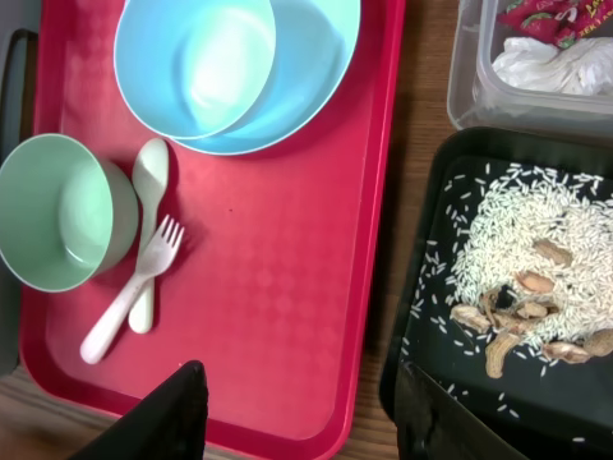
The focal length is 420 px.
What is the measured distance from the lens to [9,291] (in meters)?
0.37

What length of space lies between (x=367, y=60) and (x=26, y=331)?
36.5 centimetres

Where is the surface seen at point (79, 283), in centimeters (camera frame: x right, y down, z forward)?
(-16.8, 3.9, 30.3)

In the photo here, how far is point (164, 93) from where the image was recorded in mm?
315

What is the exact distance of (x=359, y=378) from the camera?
299mm

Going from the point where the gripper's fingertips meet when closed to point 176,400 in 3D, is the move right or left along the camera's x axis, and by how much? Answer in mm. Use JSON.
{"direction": "left", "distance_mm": 21}

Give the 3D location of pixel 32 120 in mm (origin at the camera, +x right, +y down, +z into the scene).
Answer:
(-245, -98, 363)

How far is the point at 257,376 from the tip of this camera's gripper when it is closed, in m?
0.24

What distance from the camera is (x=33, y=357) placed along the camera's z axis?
363 mm

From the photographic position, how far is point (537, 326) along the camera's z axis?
264mm

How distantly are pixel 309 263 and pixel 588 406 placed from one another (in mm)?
199

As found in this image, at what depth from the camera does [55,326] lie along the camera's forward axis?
0.37 m

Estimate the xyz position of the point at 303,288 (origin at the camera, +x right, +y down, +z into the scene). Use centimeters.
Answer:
(-0.2, 4.3, 30.6)

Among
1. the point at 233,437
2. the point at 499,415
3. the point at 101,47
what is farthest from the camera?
the point at 101,47

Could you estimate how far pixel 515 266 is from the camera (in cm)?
26.3

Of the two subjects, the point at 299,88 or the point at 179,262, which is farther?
the point at 179,262

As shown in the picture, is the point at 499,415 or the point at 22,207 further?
the point at 22,207

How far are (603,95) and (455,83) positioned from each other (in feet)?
0.28

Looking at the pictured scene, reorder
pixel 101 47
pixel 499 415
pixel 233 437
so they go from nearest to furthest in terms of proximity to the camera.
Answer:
1. pixel 499 415
2. pixel 233 437
3. pixel 101 47

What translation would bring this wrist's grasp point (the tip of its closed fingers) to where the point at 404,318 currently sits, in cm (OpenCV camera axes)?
(6.8, 2.6, 18.9)

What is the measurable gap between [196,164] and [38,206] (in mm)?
145

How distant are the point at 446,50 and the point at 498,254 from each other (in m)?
0.14

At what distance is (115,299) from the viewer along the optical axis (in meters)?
0.34

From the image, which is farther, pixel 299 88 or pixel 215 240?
pixel 215 240

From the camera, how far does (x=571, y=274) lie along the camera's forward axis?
25.6cm

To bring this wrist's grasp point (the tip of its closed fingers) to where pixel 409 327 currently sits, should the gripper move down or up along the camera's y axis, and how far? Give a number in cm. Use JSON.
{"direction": "down", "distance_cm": 3.3}

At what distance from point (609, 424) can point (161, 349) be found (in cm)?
31.9
